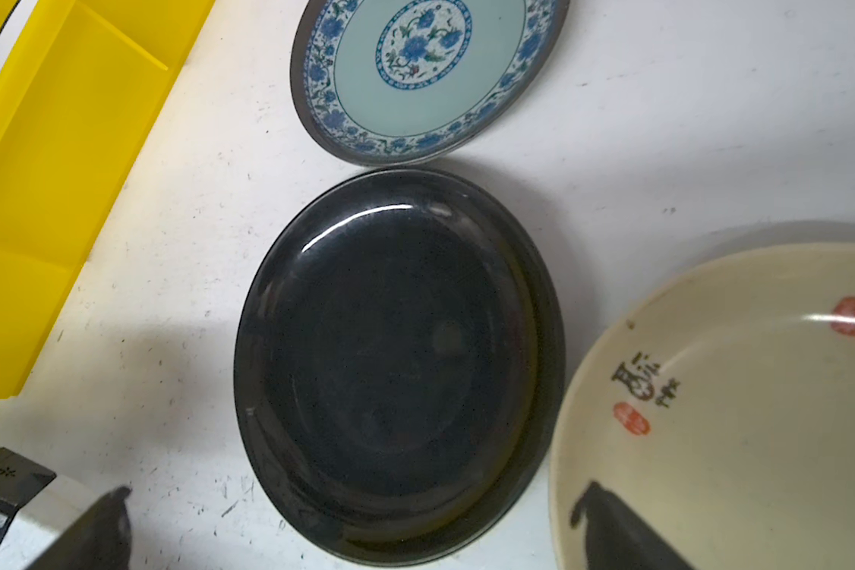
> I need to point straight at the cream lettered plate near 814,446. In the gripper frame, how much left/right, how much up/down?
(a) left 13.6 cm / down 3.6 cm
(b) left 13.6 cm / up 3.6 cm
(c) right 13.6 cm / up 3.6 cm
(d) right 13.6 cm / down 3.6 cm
d
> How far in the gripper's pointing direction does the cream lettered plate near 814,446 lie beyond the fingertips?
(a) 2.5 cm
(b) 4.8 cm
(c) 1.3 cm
b
